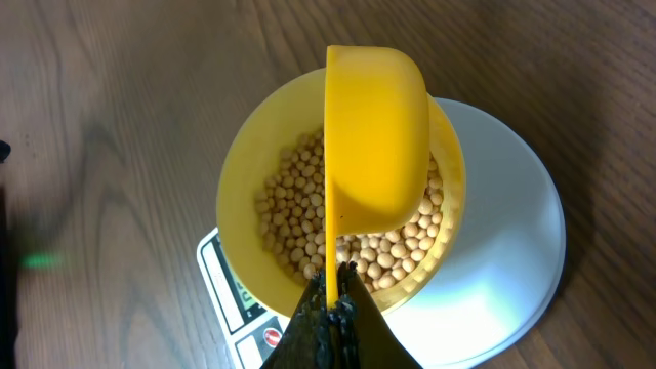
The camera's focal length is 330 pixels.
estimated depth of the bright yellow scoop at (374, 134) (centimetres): 9.9
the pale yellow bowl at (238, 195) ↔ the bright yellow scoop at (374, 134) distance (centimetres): 10.5
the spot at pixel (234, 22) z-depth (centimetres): 32.2
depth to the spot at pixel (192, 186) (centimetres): 29.2
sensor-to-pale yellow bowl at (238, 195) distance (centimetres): 18.1
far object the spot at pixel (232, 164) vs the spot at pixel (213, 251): spot at pixel (213, 251)
